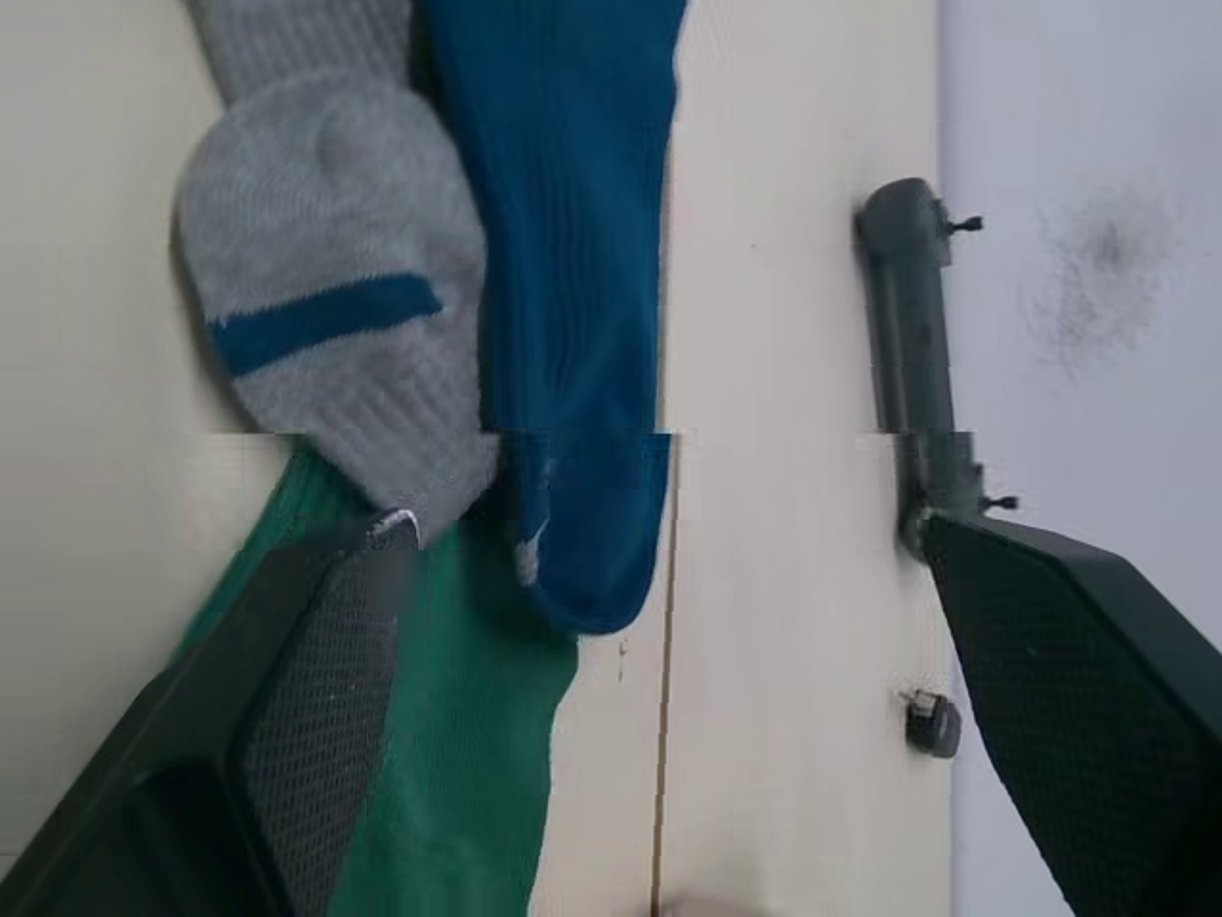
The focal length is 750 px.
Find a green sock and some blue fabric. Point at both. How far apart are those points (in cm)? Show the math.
Green sock: at (447, 839), depth ≈ 14.4 cm
Blue fabric: at (256, 339), depth ≈ 11.1 cm
Gap in the image plane ≈ 9.4 cm
Depth gap = 14.4 − 11.1 = 3.3 cm
Straight-line distance = √(gap in the image plane² + depth gap²) = √(9.4² + 3.3²) = 10.0 cm
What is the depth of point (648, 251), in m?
0.192
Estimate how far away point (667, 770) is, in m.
0.228
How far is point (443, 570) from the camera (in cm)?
14.0
